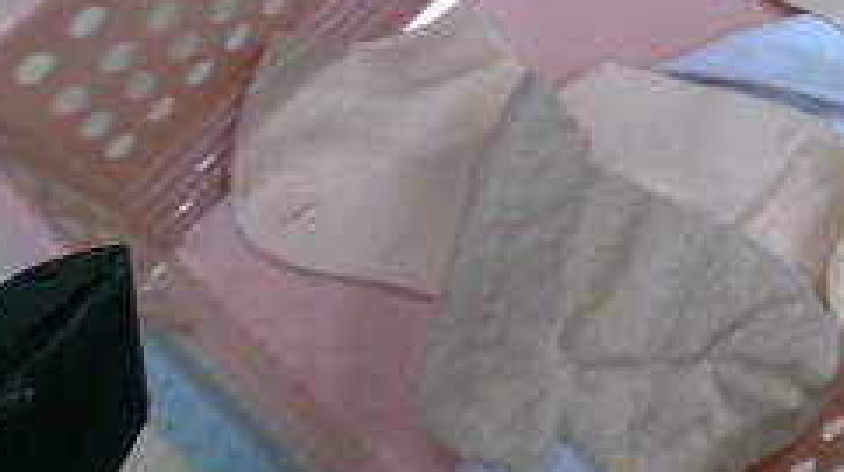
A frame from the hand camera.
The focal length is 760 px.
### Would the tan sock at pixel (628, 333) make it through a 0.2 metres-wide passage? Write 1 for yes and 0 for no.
1

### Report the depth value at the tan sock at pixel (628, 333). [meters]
~0.195 metres

